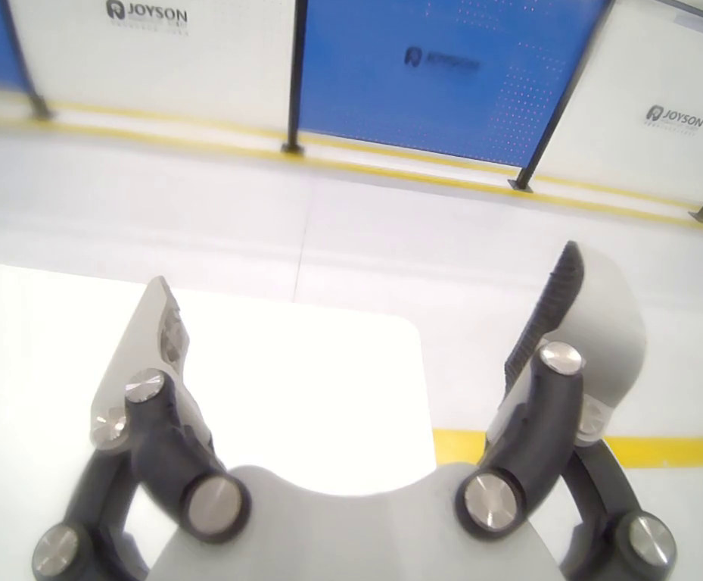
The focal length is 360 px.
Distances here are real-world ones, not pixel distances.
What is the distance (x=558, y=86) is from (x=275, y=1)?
5.015ft

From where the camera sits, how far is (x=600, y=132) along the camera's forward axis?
1.990 metres

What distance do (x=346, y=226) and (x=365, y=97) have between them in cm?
80.6

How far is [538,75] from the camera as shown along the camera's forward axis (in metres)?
1.772

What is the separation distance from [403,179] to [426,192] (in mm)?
149

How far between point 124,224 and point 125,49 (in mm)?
1030

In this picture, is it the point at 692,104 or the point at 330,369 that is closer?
the point at 330,369

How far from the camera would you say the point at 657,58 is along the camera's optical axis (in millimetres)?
1683

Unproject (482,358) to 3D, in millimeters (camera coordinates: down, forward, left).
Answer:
(235, 1263, -450)

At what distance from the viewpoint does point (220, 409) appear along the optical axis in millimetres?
386

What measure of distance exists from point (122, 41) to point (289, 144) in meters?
0.964

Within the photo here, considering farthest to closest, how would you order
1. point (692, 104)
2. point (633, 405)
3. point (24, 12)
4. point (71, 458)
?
point (692, 104)
point (24, 12)
point (633, 405)
point (71, 458)

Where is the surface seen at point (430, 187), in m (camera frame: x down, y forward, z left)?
(-0.570, 1.966, -0.436)

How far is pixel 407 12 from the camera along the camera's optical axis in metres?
1.595

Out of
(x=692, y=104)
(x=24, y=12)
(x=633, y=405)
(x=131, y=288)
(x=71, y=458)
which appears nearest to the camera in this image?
(x=71, y=458)

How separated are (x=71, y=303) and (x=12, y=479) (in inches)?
8.02

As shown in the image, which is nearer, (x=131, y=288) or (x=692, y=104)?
(x=131, y=288)

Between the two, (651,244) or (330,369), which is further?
(651,244)

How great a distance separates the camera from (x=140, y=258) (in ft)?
4.464

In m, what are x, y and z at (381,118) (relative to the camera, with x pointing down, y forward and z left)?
(-0.968, 1.969, -0.161)

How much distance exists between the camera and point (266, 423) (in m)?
0.382

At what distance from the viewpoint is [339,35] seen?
1.679m

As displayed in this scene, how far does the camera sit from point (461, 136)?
6.654 feet
